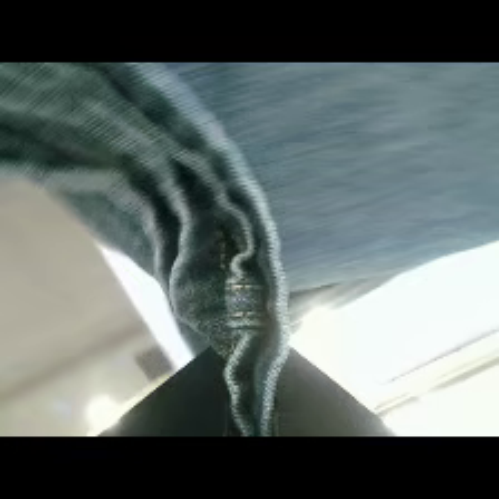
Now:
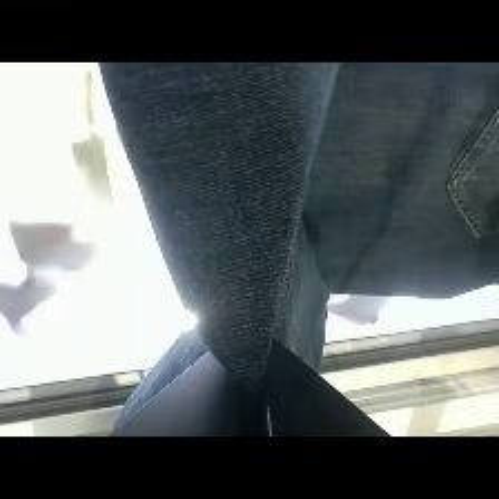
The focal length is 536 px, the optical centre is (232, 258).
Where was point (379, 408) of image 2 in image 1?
out of view
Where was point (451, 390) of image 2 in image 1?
out of view
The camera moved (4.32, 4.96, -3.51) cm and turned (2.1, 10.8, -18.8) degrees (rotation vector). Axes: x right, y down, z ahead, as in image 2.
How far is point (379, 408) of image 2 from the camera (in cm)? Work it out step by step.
Same point in image 1: out of view, so can't triangulate
Depth by eye ~ 53.6 cm
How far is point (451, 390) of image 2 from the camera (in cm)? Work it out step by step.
Same point in image 1: out of view, so can't triangulate
Depth by eye ~ 54.1 cm
